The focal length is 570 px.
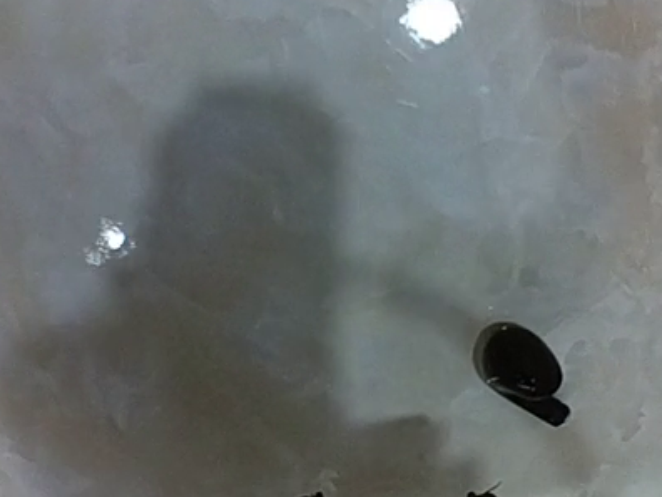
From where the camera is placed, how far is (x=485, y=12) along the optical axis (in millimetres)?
105

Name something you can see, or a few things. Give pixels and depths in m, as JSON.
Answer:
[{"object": "earbud", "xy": [520, 367], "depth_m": 0.124}]

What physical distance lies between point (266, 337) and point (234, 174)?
0.036m

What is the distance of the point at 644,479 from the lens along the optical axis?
13.4cm

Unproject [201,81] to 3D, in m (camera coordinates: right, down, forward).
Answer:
(-0.027, -0.033, 0.110)

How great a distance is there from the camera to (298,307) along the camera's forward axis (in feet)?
0.400

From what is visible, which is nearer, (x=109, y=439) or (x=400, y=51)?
(x=400, y=51)

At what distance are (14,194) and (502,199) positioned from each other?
0.108m

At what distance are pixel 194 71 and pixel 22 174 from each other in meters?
0.047

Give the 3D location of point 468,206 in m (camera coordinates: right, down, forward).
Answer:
(0.029, -0.009, 0.116)

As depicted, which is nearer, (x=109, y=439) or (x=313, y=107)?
(x=313, y=107)

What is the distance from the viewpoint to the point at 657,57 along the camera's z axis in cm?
10.6

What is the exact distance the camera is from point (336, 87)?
0.362ft

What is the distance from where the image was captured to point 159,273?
121 millimetres

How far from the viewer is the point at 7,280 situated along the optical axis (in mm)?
122

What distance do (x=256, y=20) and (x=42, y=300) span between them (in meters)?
0.080

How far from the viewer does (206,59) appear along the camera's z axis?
0.358 ft
